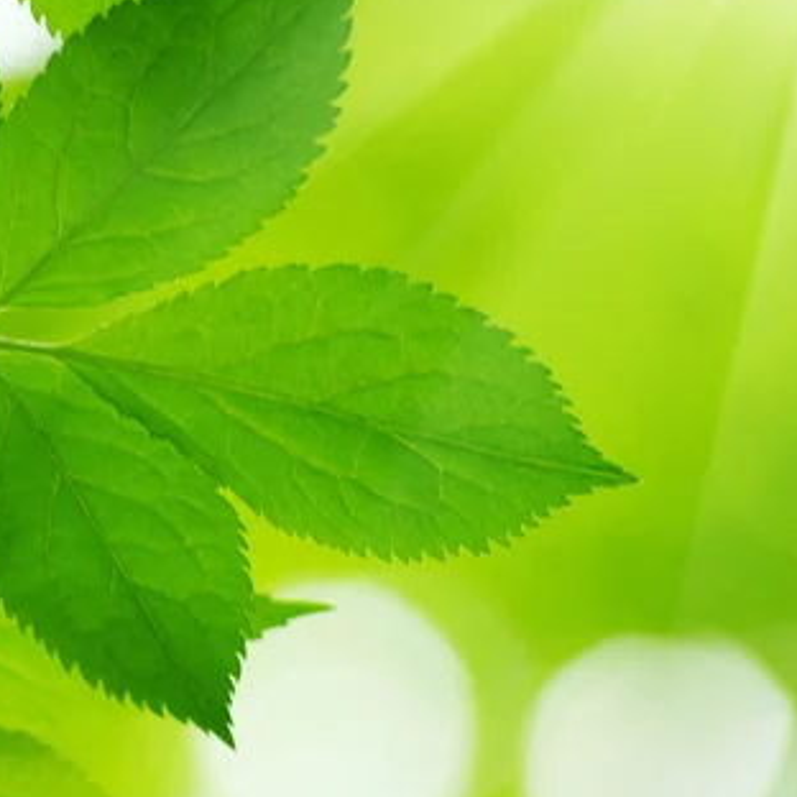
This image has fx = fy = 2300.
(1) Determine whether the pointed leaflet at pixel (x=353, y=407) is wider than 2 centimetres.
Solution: yes
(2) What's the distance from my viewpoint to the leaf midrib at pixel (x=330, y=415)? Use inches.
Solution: Around 12.9 inches.
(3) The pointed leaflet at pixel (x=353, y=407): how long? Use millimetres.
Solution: I'd put the pointed leaflet at pixel (x=353, y=407) at 80 millimetres.
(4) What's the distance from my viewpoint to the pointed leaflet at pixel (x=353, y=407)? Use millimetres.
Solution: The camera is 325 millimetres from the pointed leaflet at pixel (x=353, y=407).
